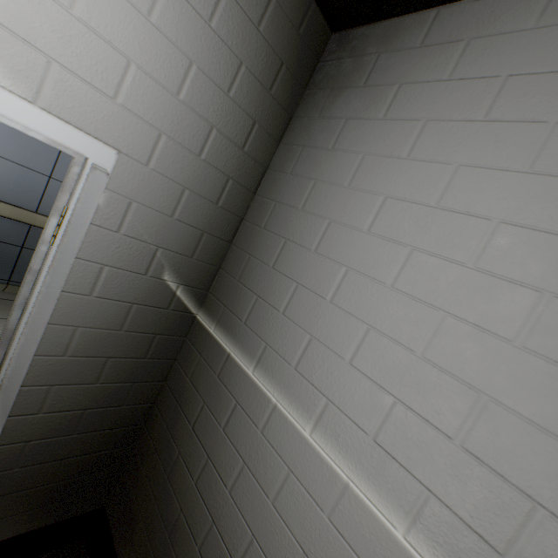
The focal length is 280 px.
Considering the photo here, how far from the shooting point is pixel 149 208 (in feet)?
4.42

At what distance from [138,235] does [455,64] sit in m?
1.54

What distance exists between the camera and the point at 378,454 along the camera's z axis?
94cm

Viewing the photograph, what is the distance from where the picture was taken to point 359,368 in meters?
1.05

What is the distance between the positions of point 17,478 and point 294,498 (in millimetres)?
1482

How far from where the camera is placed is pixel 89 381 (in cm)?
150

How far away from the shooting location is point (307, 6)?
1.45 meters

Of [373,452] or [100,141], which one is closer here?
[373,452]

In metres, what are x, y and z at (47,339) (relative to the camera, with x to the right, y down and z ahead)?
(-1.07, 0.28, 1.29)

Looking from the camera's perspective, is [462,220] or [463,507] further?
[462,220]

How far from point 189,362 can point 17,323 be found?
2.74ft

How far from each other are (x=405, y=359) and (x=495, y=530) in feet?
1.51

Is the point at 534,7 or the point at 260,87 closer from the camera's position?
the point at 534,7

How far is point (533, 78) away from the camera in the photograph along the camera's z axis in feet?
3.01

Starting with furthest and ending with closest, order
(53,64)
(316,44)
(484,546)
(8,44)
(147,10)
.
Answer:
(316,44) → (147,10) → (53,64) → (8,44) → (484,546)

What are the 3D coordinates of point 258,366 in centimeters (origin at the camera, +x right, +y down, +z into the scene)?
(-10, 43, 136)

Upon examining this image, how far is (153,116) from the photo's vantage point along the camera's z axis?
1210 mm

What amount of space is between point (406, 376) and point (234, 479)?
3.10 feet

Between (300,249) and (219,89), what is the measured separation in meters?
0.86

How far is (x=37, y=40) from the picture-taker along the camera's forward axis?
920 mm

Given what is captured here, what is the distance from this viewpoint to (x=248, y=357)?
142cm

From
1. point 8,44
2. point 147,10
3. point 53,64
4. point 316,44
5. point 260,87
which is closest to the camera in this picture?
point 8,44

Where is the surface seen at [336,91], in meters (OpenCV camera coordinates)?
(0.30, -0.99, 1.48)
